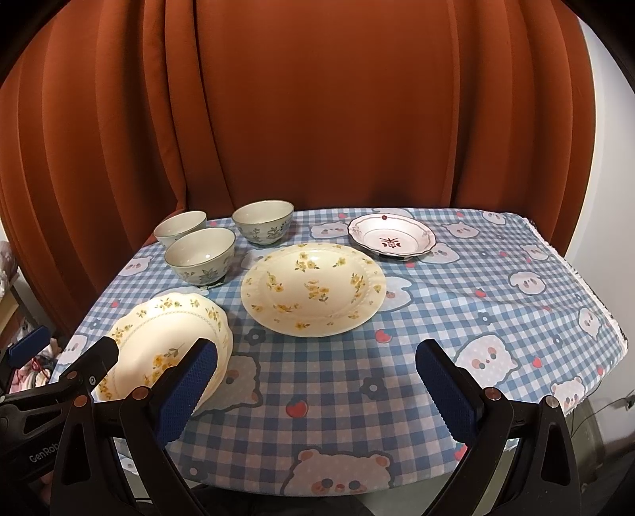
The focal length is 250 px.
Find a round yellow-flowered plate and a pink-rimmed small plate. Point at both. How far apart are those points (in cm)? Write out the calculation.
Round yellow-flowered plate: at (320, 289), depth ≈ 36.7 cm
Pink-rimmed small plate: at (402, 237), depth ≈ 48.7 cm
Offset in the image plane ≈ 19.9 cm
Depth offset = 48.7 - 36.7 = 12.0 cm
Straight-line distance = √(offset in the image plane² + depth offset²) = √(19.9² + 12.0²) = 23.2 cm
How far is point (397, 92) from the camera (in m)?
0.427
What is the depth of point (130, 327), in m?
0.280
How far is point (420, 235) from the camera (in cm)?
47.0
